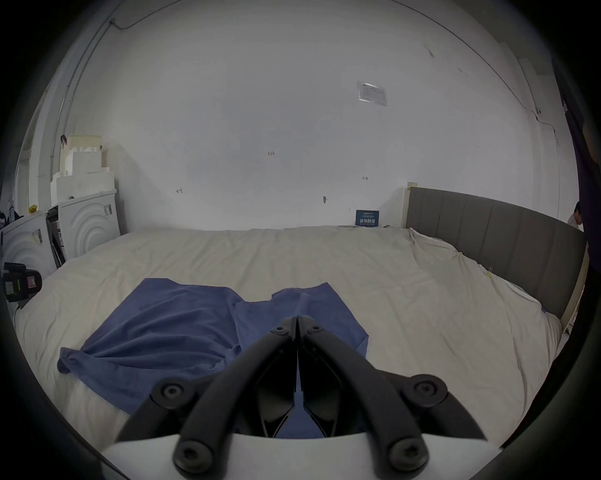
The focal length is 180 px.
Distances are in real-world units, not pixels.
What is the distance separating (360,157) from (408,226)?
21.97 inches

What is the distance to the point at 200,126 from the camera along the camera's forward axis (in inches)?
34.92

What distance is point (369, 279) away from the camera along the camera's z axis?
0.494 metres

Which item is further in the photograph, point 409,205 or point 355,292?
point 409,205

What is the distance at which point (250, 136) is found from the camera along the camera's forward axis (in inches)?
37.39

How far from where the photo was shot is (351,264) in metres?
0.594

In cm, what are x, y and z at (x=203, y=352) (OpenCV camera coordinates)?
(-17.2, 19.8, 24.5)

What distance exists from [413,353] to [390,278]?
275 mm

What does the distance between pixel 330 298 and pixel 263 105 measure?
3.727 ft

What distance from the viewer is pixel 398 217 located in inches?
46.97

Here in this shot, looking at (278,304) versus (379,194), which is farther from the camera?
(379,194)

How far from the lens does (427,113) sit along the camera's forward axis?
36.94 inches

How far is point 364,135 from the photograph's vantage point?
3.265 ft

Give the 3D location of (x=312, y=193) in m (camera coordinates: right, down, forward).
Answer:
(0.072, -0.294, 1.098)

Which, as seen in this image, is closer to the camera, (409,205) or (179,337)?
(179,337)

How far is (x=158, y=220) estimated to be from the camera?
1049 millimetres

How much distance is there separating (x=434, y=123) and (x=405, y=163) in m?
0.529

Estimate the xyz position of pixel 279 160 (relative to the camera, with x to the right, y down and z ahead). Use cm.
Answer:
(-13.2, -48.8, 101.6)

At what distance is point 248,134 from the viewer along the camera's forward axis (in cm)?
94.4

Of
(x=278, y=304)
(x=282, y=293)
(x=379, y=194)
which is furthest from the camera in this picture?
(x=379, y=194)

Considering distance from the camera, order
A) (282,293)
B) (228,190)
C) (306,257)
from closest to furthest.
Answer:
(282,293), (306,257), (228,190)

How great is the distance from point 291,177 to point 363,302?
87.5cm

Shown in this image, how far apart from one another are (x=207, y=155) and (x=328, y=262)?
99.4cm
